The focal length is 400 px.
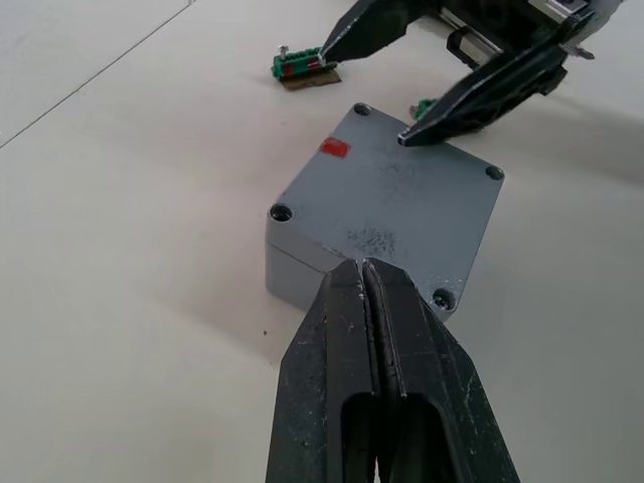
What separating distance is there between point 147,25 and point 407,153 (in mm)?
220

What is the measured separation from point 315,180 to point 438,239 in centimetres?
4.7

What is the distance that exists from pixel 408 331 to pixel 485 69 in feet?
0.42

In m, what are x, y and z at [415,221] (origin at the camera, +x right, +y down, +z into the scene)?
(0.032, -0.007, 0.136)

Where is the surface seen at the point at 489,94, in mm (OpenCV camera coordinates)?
(66, -58, 154)

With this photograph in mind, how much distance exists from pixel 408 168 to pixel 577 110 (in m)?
0.20

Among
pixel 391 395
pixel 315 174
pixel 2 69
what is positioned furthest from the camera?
pixel 2 69

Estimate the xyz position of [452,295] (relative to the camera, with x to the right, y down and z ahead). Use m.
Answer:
(0.041, 0.017, 0.122)

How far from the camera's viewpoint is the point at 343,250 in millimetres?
126

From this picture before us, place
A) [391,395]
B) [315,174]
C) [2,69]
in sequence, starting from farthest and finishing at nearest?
[2,69]
[315,174]
[391,395]

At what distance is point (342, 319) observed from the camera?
6.8 centimetres

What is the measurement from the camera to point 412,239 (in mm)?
132

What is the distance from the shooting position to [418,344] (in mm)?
64

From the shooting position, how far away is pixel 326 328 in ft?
0.22

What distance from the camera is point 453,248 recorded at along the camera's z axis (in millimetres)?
133

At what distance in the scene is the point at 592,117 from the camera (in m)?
0.27

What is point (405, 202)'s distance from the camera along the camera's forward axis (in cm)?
14.0

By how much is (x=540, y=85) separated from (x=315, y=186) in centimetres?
10.8

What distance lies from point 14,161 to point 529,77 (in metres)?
0.24

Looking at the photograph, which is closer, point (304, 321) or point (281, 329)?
point (304, 321)

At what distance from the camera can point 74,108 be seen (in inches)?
8.50

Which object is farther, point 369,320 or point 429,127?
point 429,127

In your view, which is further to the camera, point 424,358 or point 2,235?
point 2,235
